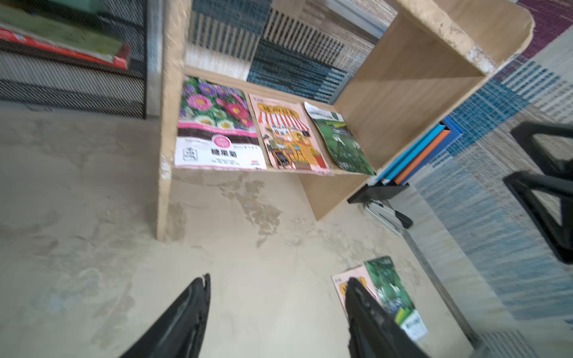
- measured distance pixel (360, 163) to pixel (515, 72) (inches): 20.4
- depth of pixel (148, 308) (inches): 11.9
- closest to lens, pixel (360, 163) or pixel (285, 232): pixel (360, 163)
